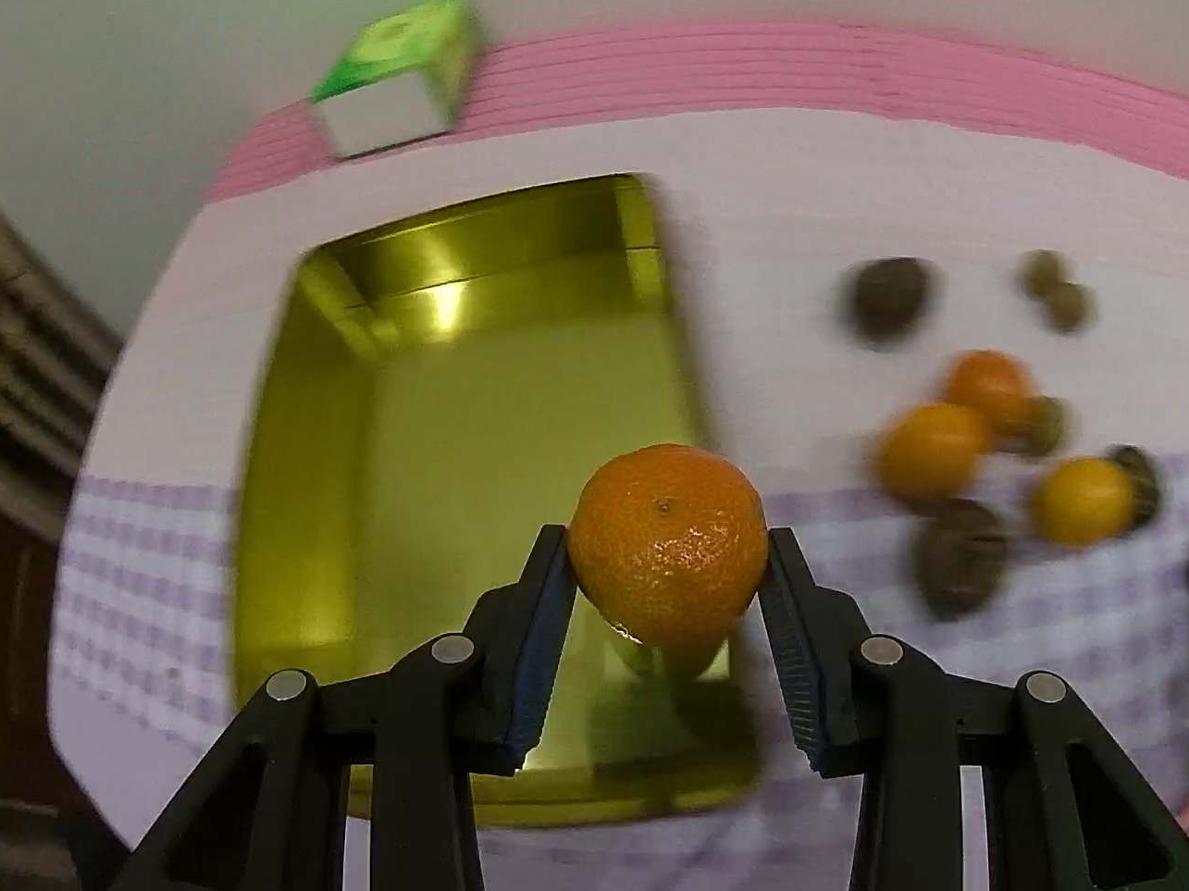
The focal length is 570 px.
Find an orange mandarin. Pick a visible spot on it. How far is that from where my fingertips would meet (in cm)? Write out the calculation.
Where the fingertips would meet: at (661, 540), depth ~ 13.1 cm
Orange mandarin: at (667, 542), depth ~ 10.0 cm
Forward = object depth - fingertip depth = 10.0 - 13.1 = -3.1 cm
Right of the fingertips ~ 0.1 cm
Down from the fingertips ~ -0.8 cm
Total distance = sqrt(forward**2 + right**2 + down**2) = sqrt((-3.1)**2 + 0.1**2 + (-0.8)**2) = 3.2 cm
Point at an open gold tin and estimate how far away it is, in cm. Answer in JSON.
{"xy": [477, 415], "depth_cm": 23.2}
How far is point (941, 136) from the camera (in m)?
0.312
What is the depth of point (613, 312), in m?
0.253
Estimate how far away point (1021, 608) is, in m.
0.176
